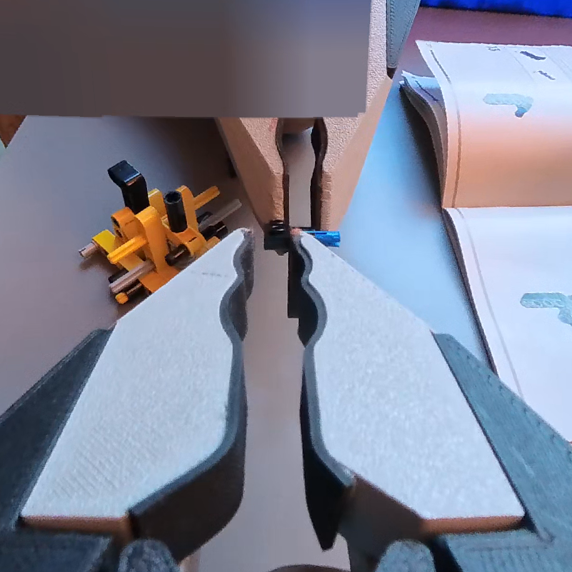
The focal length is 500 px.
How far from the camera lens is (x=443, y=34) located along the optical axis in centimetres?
36.3

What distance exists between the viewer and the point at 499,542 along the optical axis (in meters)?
0.063

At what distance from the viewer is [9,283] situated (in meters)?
0.220

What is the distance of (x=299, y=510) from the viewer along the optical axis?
166mm

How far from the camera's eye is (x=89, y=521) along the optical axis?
6.3 centimetres

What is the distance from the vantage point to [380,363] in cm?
8.9

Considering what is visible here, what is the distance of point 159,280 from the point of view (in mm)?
213

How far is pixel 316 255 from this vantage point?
0.396ft

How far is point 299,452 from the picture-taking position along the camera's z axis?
0.583 ft

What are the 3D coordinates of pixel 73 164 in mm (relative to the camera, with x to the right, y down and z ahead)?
(-115, -66, 269)

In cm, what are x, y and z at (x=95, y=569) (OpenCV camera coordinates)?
(-2.2, 3.3, 5.9)
